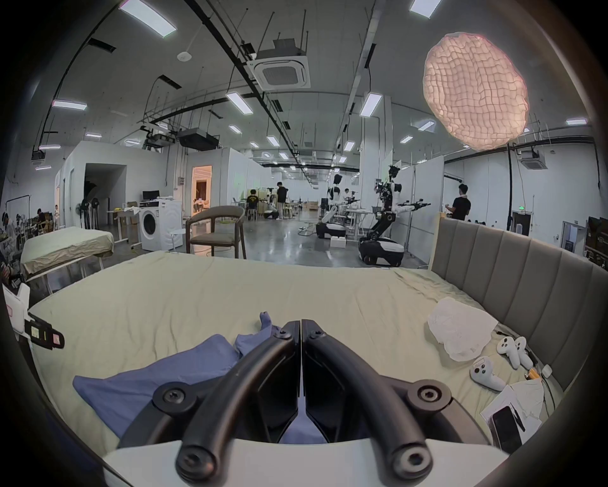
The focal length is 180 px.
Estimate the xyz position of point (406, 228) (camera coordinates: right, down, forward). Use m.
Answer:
(2.084, -0.316, 3.286)

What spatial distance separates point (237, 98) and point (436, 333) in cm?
523.7

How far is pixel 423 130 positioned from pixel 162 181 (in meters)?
11.592

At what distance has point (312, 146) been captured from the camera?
26.159ft

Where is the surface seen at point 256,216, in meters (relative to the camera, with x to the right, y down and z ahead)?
(-1.946, -1.123, 7.116)

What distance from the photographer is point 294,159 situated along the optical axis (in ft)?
25.889

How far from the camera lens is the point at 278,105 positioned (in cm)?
601.4

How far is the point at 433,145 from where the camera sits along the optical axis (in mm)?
6896

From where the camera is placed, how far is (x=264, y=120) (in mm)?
6860

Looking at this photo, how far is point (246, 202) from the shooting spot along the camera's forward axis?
22.829 feet

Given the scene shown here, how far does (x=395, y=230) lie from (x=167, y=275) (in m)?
4.240

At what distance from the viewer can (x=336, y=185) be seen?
409.2cm

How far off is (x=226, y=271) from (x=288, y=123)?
352.58 inches

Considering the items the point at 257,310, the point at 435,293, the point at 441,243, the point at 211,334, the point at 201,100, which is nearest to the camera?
the point at 211,334

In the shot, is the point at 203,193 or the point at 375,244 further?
the point at 203,193

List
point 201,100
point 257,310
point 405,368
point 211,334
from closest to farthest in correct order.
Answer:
point 405,368 < point 211,334 < point 257,310 < point 201,100

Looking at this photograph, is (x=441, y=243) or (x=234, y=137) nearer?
(x=441, y=243)

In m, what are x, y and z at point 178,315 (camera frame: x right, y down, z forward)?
(-0.406, 0.232, 0.459)

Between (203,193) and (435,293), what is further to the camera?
(203,193)

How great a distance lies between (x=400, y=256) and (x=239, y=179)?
7.350m

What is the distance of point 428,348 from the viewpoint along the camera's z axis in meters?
0.380

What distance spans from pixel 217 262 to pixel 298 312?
649 mm

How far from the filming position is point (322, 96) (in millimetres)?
5219
